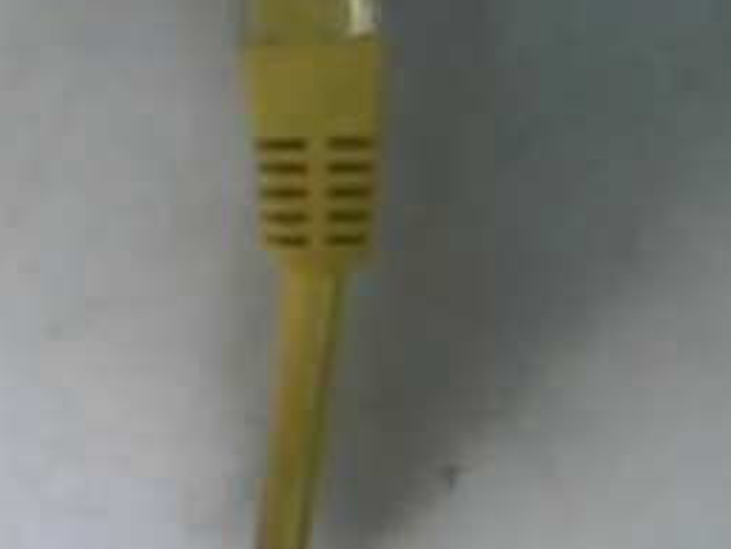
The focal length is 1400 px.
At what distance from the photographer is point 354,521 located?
138 mm

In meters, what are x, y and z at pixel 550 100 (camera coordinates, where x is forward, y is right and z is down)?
(0.130, 0.017, -0.016)

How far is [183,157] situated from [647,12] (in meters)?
0.044

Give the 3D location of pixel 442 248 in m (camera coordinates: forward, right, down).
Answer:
(0.132, 0.007, -0.002)

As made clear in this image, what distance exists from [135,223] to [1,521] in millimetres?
33

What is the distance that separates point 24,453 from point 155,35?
0.042m

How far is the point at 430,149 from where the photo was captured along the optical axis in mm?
130

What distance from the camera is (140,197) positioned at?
127 mm

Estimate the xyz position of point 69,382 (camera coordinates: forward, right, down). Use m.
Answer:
(0.131, -0.028, 0.010)

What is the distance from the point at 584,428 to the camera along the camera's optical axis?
139mm

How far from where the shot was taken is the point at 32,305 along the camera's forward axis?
0.129 metres

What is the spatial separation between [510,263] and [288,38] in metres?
0.040

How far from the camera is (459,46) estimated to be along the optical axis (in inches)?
5.03

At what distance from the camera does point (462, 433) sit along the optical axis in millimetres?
137

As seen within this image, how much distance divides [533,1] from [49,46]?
4.3 cm

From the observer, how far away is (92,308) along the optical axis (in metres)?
0.129

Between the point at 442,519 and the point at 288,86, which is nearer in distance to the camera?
the point at 288,86

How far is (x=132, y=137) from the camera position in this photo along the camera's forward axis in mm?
126
